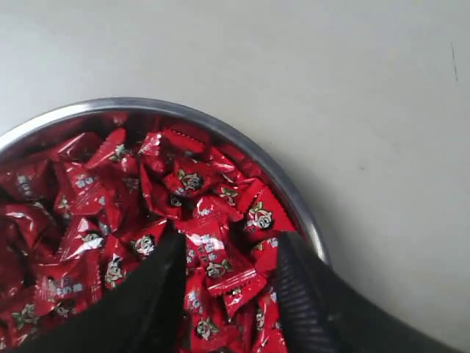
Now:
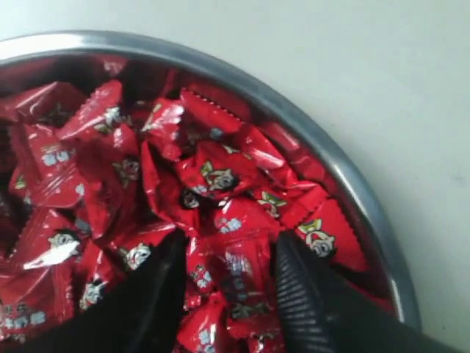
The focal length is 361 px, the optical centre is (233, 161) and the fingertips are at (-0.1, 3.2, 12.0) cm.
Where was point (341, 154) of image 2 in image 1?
[266, 155]
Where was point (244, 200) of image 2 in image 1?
[210, 195]
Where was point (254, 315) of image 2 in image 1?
[222, 271]
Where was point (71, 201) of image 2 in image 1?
[96, 209]
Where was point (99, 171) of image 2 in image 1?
[113, 184]
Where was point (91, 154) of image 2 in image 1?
[108, 175]
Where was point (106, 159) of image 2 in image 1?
[117, 177]
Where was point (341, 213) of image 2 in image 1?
[273, 195]
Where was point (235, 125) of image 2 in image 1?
[200, 147]
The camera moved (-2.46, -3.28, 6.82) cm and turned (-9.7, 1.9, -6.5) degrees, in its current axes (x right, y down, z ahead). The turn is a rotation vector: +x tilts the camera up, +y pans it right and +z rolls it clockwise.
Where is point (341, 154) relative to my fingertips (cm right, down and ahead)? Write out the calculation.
Match in image 1: (266, 155)
Lens distortion: small
Corrected for the turn = (266, 155) rotated by (9.7, -1.9, 6.5) degrees = (258, 97)
Disparity in x = 258 - 341 = -83 px
Pixels from centre = 258 - 233 = 25 px
Depth = (focal length · move right - pixels from centre · move ahead) / disparity = (361 · (-2.46) - 25 · 6.82) / (-83) = (-888.06 - 170.5) / (-83) = -1058.56 / (-83) = 12.8 cm
Right of the camera = (x - centre x) · depth / focal length = (341 - 233) · 12.8 / 361 = 3.8 cm
Down from the camera = (y - centre y) · depth / focal length = (154 - 161) · 12.8 / 361 = -0.2 cm
From the fingertips = (right, down, depth) - fingertips = (3.8, -0.2, 12.8) - (-0.1, 3.2, 12.0) = (3.9, -3.4, 0.8) cm
Between the fingers? no
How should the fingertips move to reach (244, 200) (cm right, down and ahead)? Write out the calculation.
Match in image 1: (210, 195)
Lens distortion: small
Corrected for the turn = (210, 195) rotated by (9.7, -1.9, 6.5) degrees = (198, 130)
Disparity in y = 130 - 200 = -70 px
Pixels from centre = 130 - 161 = -31 px
Depth = (focal length · move down - pixels from centre · move ahead) / disparity = (361 · (-3.28) - (-31) · 6.82) / (-70) = (-1184.08 - (-211.42)) / (-70) = -972.66 / (-70) = 13.9 cm
Right of the camera = (x - centre x) · depth / focal length = (244 - 233) · 13.9 / 361 = 0.4 cm
Down from the camera = (y - centre y) · depth / focal length = (200 - 161) · 13.9 / 361 = 1.5 cm
From the fingertips = (right, down, depth) - fingertips = (0.4, 1.5, 13.9) - (-0.1, 3.2, 12.0) = (0.5, -1.7, 1.9) cm
Between the fingers? no
